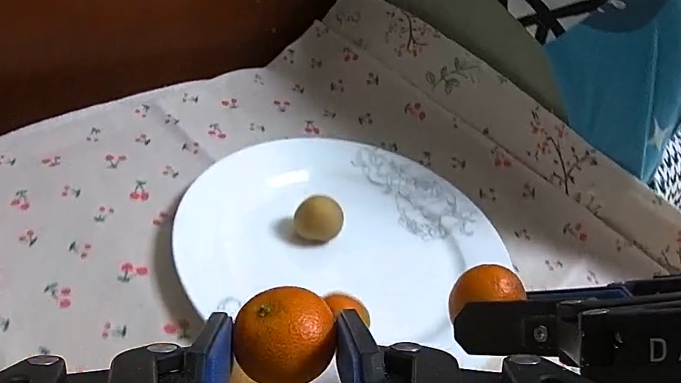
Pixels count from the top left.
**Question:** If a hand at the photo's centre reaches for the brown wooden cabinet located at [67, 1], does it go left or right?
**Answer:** left

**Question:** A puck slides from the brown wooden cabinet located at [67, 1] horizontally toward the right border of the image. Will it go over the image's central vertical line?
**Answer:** yes

